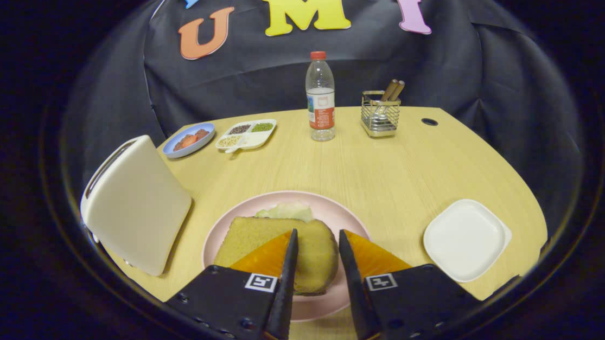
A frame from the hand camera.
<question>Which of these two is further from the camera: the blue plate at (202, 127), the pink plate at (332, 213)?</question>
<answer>The blue plate.</answer>
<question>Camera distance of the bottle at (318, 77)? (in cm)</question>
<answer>Approximately 32.2 cm.</answer>
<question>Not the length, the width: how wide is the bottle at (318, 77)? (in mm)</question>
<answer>Approximately 57 mm.</answer>
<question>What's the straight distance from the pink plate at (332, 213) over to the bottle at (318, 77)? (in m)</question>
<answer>Approximately 0.291 m.</answer>
